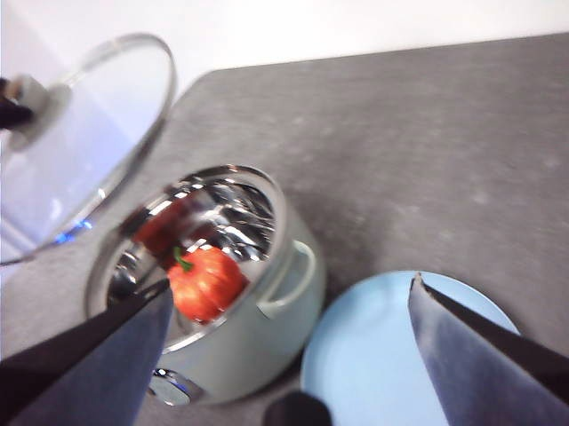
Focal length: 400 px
Fingertips: closer than 10 cm to the pumpkin at [204, 282]? Answer in JSON. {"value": false}
